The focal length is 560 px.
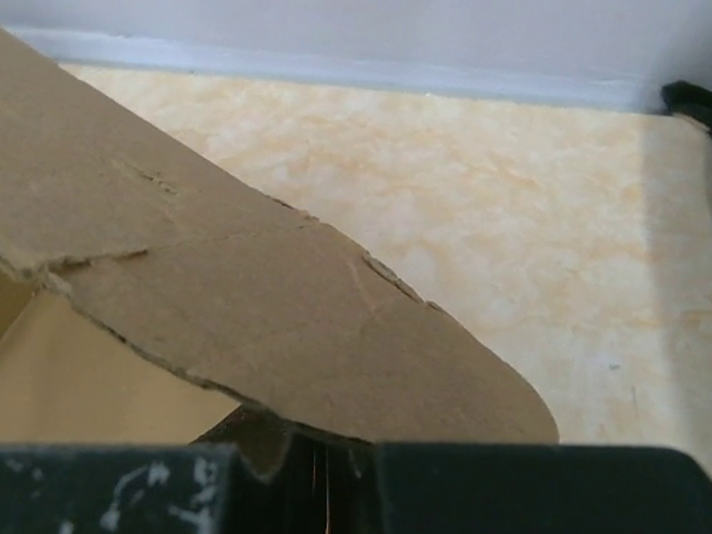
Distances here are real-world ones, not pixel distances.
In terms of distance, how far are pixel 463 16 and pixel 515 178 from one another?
0.139 m

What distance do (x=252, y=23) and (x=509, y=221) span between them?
29.3 centimetres

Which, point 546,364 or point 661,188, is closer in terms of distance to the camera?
point 546,364

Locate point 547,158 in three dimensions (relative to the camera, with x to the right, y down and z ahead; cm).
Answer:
(15.2, -8.6, 45.3)

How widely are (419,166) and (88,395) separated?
0.988ft

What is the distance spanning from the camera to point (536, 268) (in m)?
0.409

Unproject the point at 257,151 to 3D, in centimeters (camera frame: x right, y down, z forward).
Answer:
(-8.5, -10.0, 48.1)

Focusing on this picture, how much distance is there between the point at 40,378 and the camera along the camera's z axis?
378mm

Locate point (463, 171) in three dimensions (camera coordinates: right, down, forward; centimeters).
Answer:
(8.5, -7.6, 45.4)

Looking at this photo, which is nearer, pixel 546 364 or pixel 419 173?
pixel 546 364

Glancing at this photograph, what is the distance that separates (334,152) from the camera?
1.553 feet

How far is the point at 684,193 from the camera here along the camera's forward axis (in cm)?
42.8

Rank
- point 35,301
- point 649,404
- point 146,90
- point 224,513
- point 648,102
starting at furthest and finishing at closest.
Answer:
1. point 146,90
2. point 648,102
3. point 35,301
4. point 649,404
5. point 224,513

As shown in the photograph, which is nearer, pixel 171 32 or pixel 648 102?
pixel 648 102

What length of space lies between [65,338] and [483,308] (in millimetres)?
297

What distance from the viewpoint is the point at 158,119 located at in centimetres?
50.7

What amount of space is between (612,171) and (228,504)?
0.467m

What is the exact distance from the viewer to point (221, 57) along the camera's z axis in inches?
21.21

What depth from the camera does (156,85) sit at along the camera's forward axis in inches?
20.83

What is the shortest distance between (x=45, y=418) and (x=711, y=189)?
19.94 inches

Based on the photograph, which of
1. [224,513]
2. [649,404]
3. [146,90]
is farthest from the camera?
[146,90]

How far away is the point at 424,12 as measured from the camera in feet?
1.523

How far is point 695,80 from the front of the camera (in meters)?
0.464
